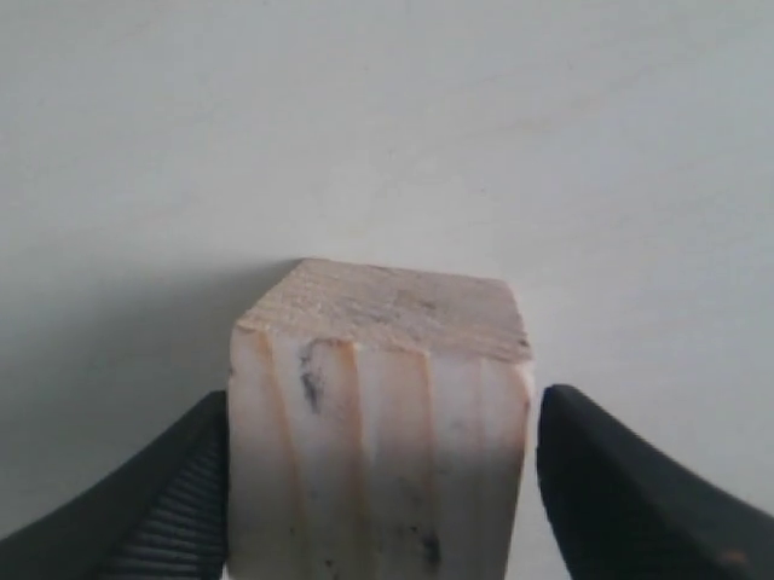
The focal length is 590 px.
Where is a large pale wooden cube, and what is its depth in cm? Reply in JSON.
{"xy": [380, 387], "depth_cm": 9.6}
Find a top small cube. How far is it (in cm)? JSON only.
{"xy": [375, 307], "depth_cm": 11.6}
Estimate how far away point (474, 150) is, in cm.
13.3
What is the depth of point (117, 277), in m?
0.152
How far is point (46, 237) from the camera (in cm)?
15.2
